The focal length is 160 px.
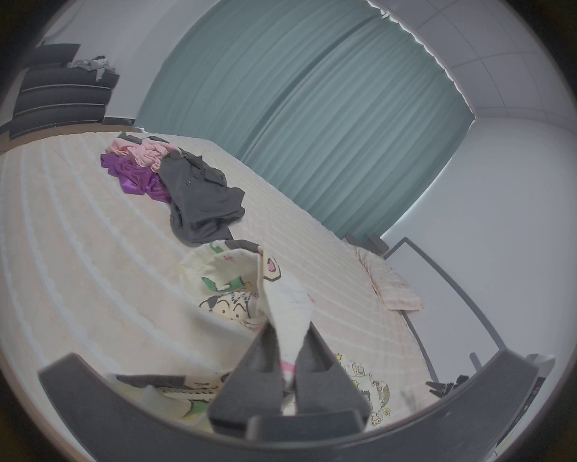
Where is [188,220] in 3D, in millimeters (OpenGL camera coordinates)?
(-198, 22, -281)

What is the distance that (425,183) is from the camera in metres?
1.379

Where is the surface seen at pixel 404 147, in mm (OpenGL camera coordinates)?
(1198, 859, -1238)

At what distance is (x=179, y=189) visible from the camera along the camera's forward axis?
29.8cm

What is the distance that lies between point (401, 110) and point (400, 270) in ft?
5.125

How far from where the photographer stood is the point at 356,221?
66.58 inches

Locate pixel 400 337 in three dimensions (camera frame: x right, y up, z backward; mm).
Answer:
(600, -564, -607)

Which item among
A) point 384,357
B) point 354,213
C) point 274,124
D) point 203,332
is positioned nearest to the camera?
point 203,332

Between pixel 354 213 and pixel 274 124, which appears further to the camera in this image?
pixel 354 213

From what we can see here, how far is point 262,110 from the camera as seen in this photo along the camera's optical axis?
1.193 meters

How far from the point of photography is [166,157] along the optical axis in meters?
0.341

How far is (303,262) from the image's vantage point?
59.0 cm

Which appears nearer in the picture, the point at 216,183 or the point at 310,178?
the point at 216,183

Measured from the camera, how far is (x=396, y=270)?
1223 millimetres

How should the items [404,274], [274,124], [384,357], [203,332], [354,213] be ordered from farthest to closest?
[354,213] > [274,124] > [404,274] > [384,357] > [203,332]

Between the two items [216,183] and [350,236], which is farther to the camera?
[350,236]

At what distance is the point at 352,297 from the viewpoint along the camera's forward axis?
0.630 m

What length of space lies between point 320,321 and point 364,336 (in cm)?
23.2

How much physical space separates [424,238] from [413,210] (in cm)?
44.4

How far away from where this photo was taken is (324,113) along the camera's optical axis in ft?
3.877

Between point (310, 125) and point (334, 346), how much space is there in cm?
155.2

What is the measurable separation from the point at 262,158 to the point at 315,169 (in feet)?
1.702

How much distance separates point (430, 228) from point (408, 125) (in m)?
1.051
